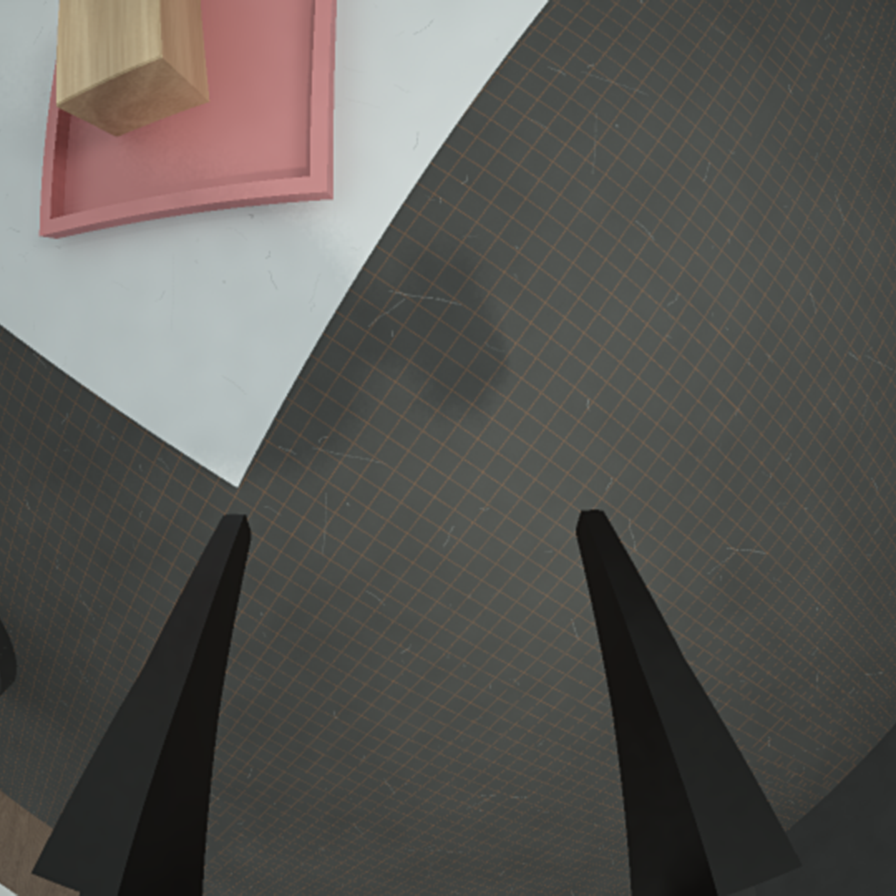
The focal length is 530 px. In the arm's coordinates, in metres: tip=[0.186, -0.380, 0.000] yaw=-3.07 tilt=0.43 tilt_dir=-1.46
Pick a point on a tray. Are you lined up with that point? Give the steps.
Tray: pixel (211, 133)
Spot straight below the gripper: (416, 456)
Offset right in the image ≈ -0.075 m
Offset up in the image ≈ 0.128 m
Image right, in the arm's axes = (cos(yaw), sin(yaw)) = (cos(-3.07), sin(-3.07)) = (-0.997, -0.072)
Image up, in the arm's axes = (-sin(yaw), cos(yaw)) = (0.072, -0.997)
Move = offset right × image right + offset up × image up = -0.075 × (-0.997, -0.072) + 0.128 × (0.072, -0.997) = (0.084, -0.122) m
Target = tip + move = (0.186, -0.380) + (0.084, -0.122) = (0.270, -0.502) m
Length of the move = √(0.084² + (-0.122)²) = 0.148 m
Lined up (within 0.02 m)? 0.148 ≥ 0.02, so no
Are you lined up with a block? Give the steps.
Block: pixel (130, 60)
Spot straight below the gripper: (416, 456)
Offset right in the image ≈ -0.088 m
Offset up in the image ≈ 0.144 m
Image right, in the arm's axes = (cos(yaw), sin(yaw)) = (cos(-3.07), sin(-3.07)) = (-0.997, -0.072)
Image up, in the arm's axes = (-sin(yaw), cos(yaw)) = (0.072, -0.997)
Move = offset right × image right + offset up × image up = -0.088 × (-0.997, -0.072) + 0.144 × (0.072, -0.997) = (0.098, -0.137) m
Target = tip + move = (0.186, -0.380) + (0.098, -0.137) = (0.284, -0.517) m
Length of the move = √(0.098² + (-0.137)²) = 0.168 m
Lined up (within 0.02 m)? 0.168 ≥ 0.02, so no
